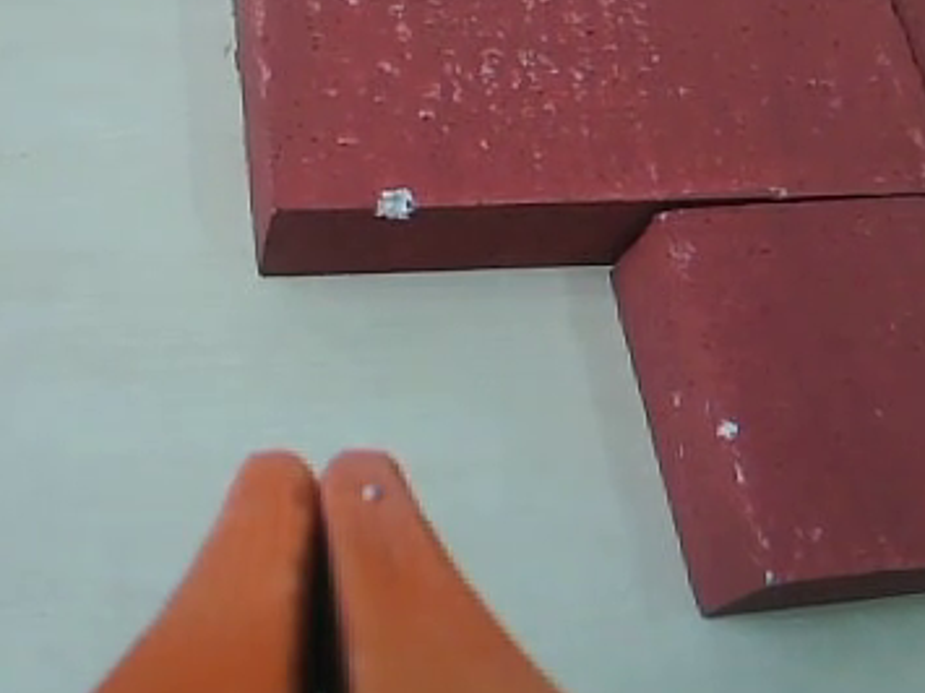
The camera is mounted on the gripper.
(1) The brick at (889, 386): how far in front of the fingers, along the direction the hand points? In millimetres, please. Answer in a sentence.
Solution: Along the tool axis, the brick at (889, 386) sits beyond the tool tip by 251 mm.
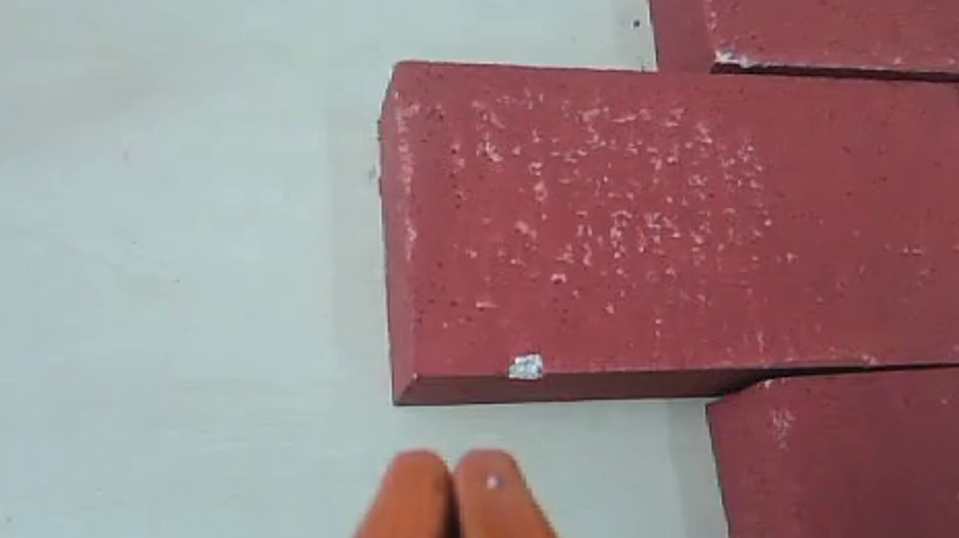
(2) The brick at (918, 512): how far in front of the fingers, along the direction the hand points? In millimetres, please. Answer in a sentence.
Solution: Along the tool axis, the brick at (918, 512) sits beyond the tool tip by 202 mm.
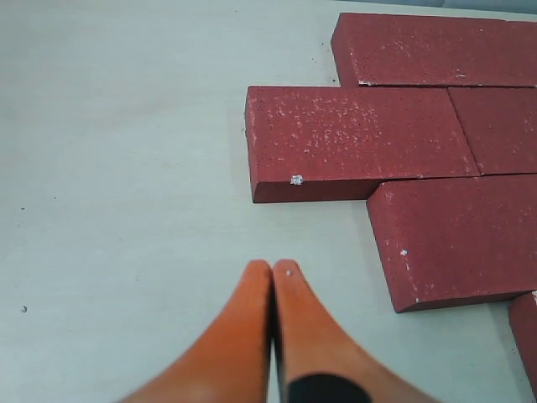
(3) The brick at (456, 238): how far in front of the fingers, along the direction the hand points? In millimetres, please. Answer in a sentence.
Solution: Along the tool axis, the brick at (456, 238) sits beyond the tool tip by 251 mm.
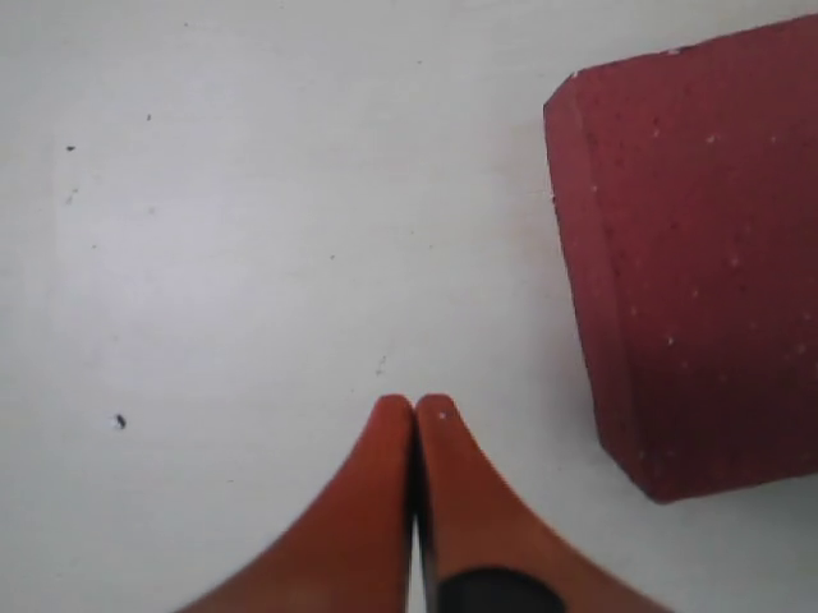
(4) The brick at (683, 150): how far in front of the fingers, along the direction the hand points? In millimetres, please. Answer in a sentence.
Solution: Along the tool axis, the brick at (683, 150) sits beyond the tool tip by 71 mm.
